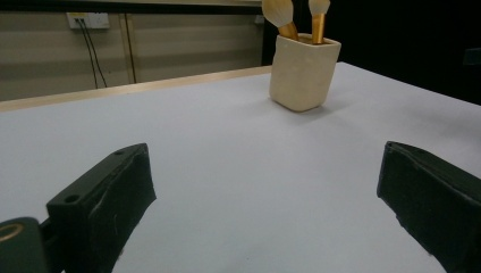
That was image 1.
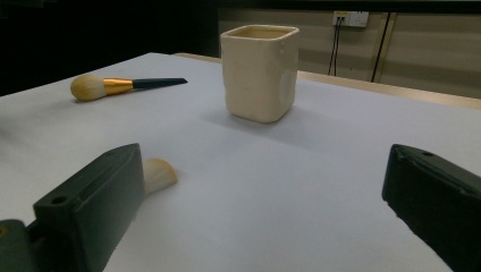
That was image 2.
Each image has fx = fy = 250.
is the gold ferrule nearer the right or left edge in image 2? Left
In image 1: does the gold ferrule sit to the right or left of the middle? Right
